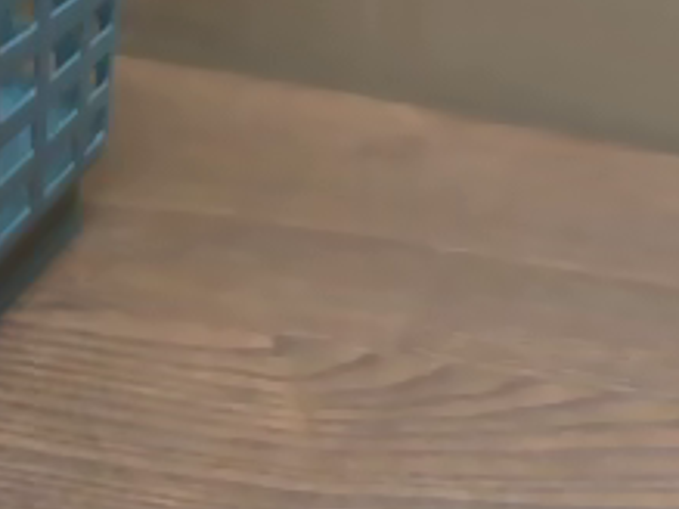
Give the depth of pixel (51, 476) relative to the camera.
I'd estimate 33.6 centimeters.
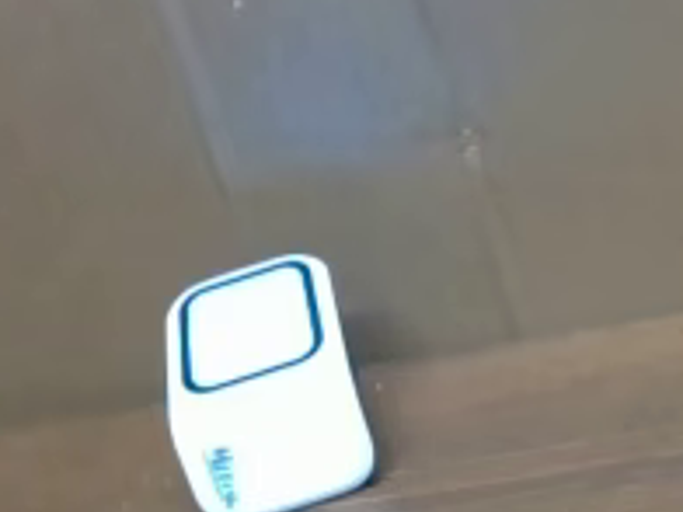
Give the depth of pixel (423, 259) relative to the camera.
I'd estimate 65.5 centimeters.
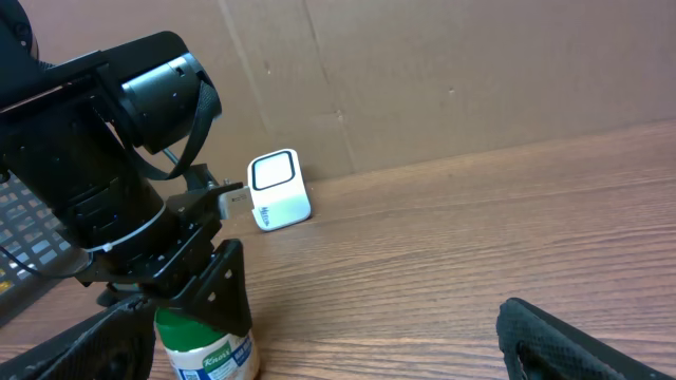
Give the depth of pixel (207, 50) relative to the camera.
I'd estimate 61.1 centimeters.
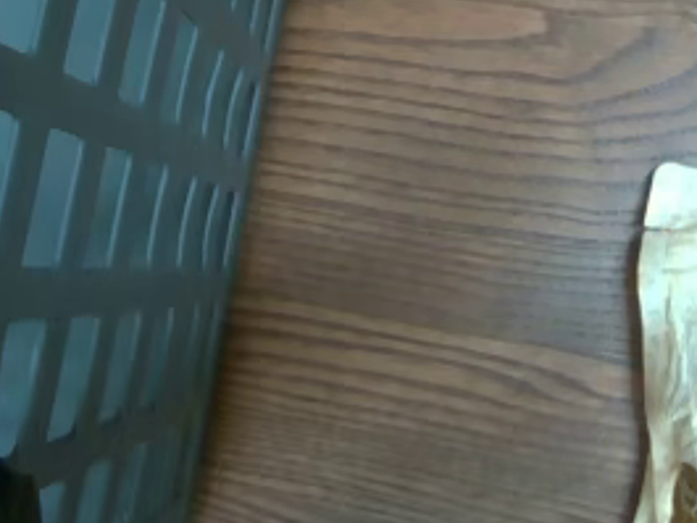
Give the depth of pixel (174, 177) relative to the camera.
I'd estimate 22.3 centimeters.
